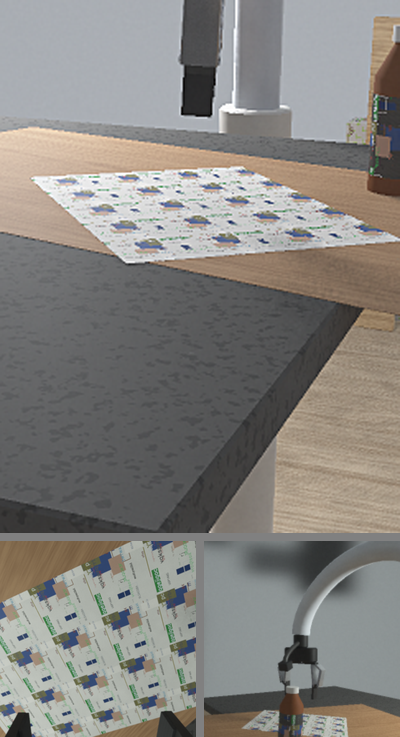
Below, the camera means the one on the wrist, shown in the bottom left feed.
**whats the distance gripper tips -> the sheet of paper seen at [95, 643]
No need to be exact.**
9 cm

